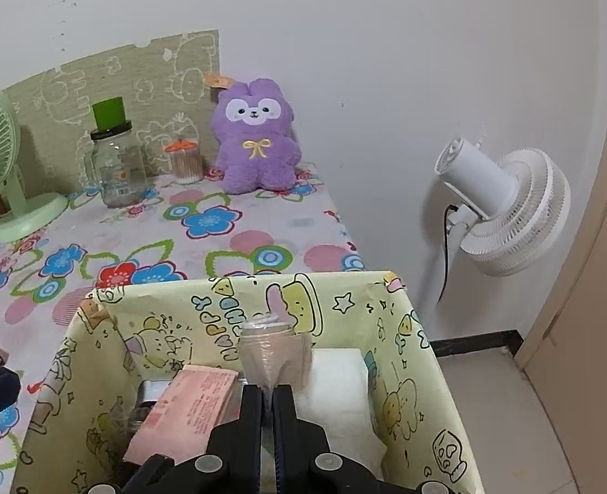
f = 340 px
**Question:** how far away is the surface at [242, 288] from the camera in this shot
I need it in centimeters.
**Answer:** The camera is 19.2 centimeters from the surface at [242, 288].

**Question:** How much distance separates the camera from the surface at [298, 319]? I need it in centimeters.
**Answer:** About 20.3 centimeters.

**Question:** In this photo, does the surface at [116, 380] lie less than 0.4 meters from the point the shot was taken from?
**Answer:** yes

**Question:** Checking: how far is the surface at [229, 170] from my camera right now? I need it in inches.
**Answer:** Estimated at 20.8 inches.

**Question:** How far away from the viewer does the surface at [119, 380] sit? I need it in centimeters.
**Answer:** That's 18.7 centimeters.

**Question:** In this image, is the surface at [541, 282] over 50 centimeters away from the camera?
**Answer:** yes

